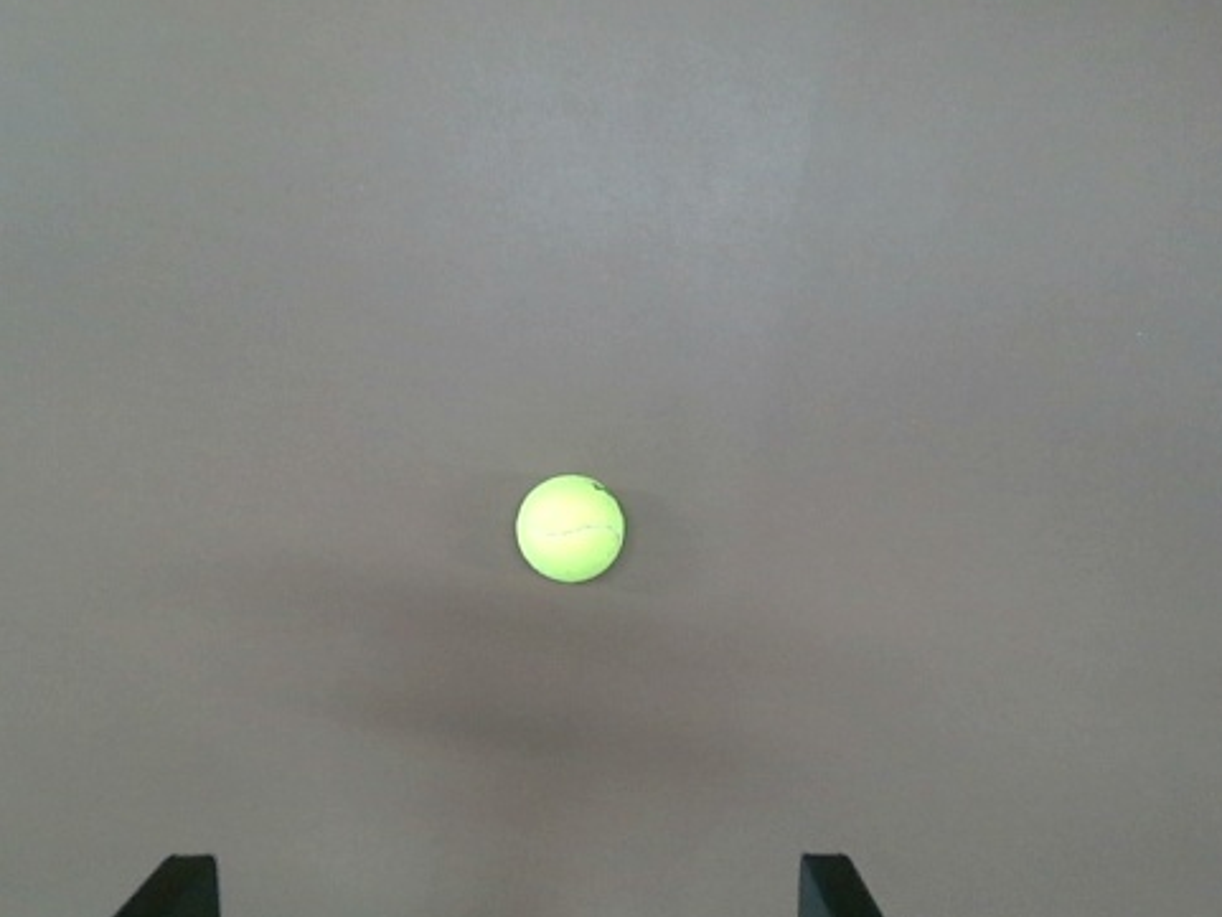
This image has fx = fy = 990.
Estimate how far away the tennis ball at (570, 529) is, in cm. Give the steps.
Physical span: about 6.5 cm
Opposite edges: (570, 476), (570, 582)
Span in the image = 582 - 476 = 106 px
Depth = focal length * physical span / span in the image = 990 * 6.5 / 106 = 60.7 cm
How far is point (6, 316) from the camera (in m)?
0.64
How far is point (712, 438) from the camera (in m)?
0.63
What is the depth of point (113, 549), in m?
0.66
